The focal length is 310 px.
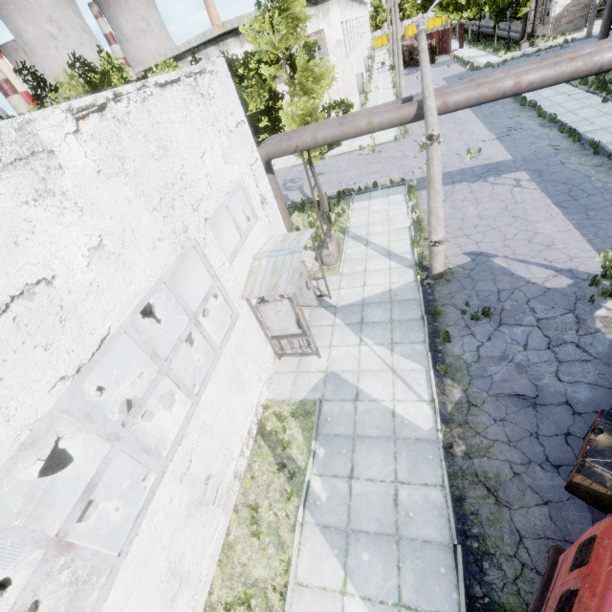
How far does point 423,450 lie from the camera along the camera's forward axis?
7125mm

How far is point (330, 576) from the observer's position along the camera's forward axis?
5953 millimetres

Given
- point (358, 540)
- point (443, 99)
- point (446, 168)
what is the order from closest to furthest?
point (358, 540) < point (443, 99) < point (446, 168)

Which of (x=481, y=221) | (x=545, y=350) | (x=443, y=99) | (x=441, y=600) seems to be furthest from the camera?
(x=481, y=221)

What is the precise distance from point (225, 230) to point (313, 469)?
375 inches

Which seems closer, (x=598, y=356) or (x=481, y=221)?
(x=598, y=356)

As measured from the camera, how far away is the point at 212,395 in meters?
7.00

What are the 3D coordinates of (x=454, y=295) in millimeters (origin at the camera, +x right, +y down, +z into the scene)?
(4985, -369, 10258)

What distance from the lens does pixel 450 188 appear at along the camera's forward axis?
15906 millimetres

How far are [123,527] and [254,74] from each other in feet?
54.2

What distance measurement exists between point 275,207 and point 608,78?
26654mm

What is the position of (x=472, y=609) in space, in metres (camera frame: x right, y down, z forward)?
(2.79, 5.08, 5.12)

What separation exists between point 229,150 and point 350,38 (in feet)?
109

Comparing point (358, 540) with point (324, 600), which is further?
point (358, 540)

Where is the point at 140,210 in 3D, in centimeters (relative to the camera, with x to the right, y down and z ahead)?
(-298, -171, 550)

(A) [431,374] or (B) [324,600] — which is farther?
(A) [431,374]

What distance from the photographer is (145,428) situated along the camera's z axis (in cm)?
979

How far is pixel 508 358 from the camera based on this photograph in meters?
8.21

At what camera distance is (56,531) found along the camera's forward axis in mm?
3938

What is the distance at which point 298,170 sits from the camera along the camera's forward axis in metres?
25.4

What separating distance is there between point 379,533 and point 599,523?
417 cm

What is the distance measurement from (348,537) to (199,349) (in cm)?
816

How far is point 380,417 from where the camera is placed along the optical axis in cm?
800
